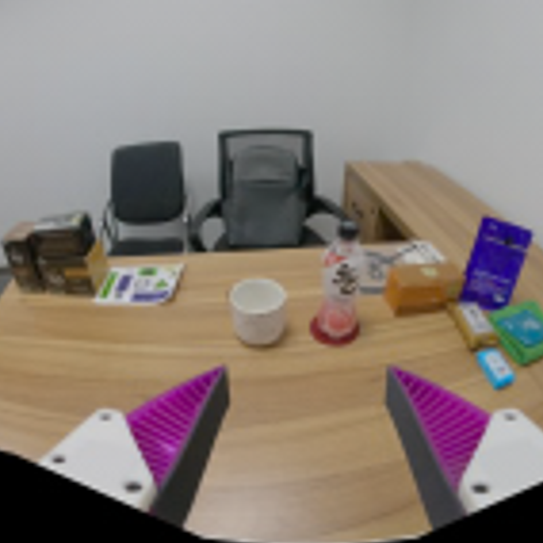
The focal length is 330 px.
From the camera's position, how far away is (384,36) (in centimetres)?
143.4

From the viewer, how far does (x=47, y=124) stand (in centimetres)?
147.2

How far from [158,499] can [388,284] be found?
24.76 inches

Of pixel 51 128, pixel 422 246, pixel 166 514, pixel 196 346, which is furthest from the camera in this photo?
pixel 51 128

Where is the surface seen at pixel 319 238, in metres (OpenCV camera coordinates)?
(0.206, -0.140, 1.435)

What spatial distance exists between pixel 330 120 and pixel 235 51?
2.157ft

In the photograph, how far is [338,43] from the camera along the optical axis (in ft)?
4.779

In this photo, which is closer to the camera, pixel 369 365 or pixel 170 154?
pixel 369 365

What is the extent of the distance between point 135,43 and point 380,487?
1951mm

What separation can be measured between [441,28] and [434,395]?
5.774 feet

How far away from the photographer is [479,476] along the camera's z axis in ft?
0.206

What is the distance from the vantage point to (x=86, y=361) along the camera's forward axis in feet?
1.701

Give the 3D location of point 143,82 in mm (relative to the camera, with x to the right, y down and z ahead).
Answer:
(-707, -969, 1462)

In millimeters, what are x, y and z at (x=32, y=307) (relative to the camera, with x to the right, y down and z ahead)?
(-561, 95, 621)

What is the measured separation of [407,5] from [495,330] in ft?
6.000

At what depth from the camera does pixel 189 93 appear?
60.64 inches

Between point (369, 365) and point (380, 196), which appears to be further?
point (380, 196)

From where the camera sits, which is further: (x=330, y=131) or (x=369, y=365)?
(x=330, y=131)

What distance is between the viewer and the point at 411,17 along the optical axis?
1.359 meters

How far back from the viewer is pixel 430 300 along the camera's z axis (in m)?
0.600

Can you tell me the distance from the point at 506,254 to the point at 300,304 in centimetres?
44.1

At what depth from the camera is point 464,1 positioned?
2.986 ft

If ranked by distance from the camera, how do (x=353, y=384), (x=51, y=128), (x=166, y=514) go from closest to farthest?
(x=166, y=514) → (x=353, y=384) → (x=51, y=128)
